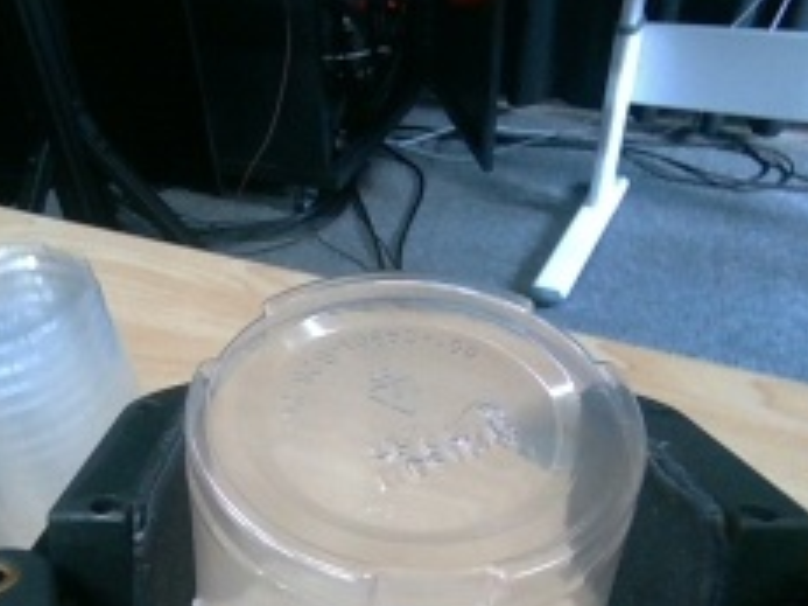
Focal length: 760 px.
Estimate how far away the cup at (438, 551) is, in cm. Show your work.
Actual span ≈ 4.5 cm
Opposite edges: (198, 554), (618, 549)
Span in the image = sqrt((618 - 198)^2 + (554 - 549)^2) = 420 px
Depth = focal length * actual span / span in the image = 760 * 4.5 / 420 = 8.1 cm
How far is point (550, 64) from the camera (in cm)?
201.8
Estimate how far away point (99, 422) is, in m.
0.189
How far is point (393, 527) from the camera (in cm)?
7.8
